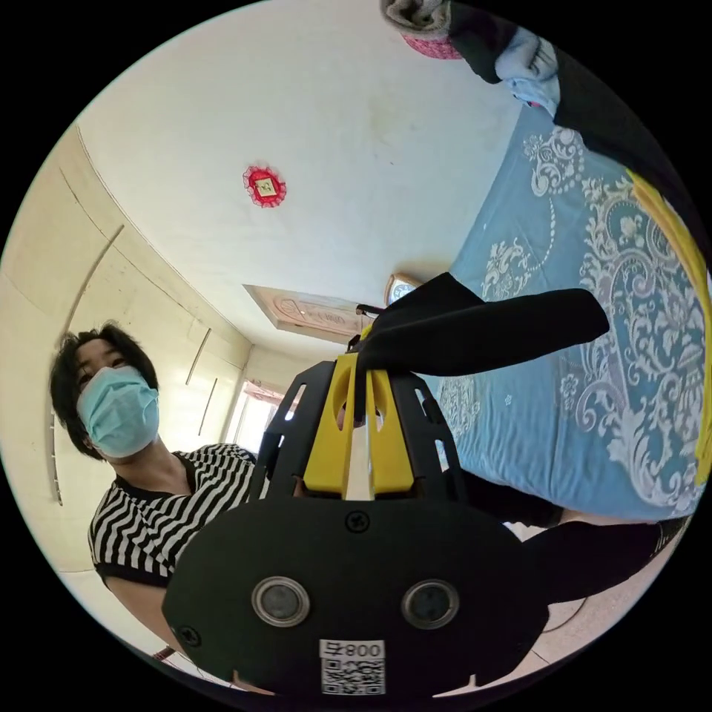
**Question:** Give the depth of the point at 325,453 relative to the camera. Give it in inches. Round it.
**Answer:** Approximately 3 inches.

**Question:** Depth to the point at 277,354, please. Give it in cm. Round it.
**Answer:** Approximately 311 centimeters.

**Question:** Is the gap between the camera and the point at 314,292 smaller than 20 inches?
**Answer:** No.

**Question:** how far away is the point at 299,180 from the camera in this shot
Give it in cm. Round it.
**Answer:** Approximately 65 centimeters.

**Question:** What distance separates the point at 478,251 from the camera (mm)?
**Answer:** Approximately 629 millimeters.

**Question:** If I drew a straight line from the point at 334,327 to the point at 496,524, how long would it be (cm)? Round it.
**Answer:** Approximately 212 centimeters.

